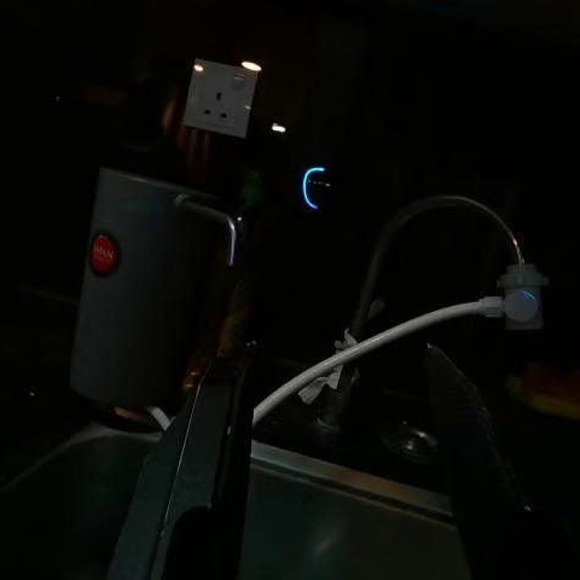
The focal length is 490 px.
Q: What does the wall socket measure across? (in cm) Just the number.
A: 8.0
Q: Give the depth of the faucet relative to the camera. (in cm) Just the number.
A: 49.6
